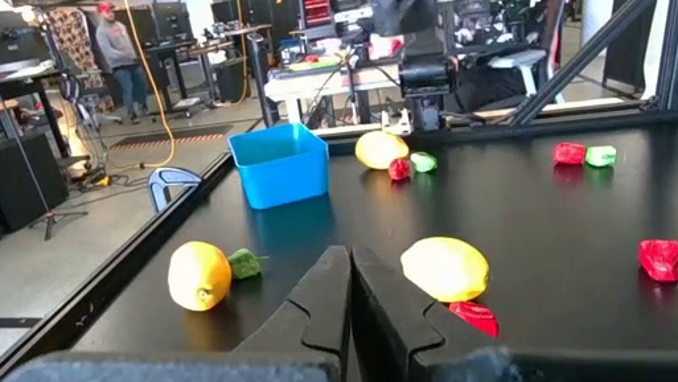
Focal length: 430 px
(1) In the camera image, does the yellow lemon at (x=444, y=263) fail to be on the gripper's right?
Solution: no
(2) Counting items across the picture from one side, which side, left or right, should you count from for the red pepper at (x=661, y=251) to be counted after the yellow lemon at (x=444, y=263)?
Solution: left
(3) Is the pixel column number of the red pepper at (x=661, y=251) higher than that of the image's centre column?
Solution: yes
